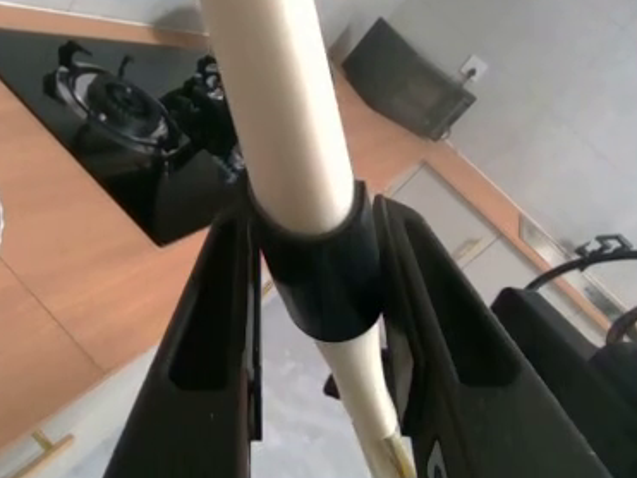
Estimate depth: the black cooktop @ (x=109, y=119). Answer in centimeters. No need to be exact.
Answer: Depth: 77 centimeters.
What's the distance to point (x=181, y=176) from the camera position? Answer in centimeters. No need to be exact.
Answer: Approximately 81 centimeters.
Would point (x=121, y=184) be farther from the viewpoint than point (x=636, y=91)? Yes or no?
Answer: no
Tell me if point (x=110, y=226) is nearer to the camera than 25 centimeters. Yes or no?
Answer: no
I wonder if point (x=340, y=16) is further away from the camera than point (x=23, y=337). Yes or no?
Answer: yes
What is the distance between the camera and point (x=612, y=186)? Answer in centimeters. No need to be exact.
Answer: 169 centimeters or so.
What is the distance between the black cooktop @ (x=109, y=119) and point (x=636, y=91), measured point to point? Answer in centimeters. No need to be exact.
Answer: It comes to 148 centimeters.
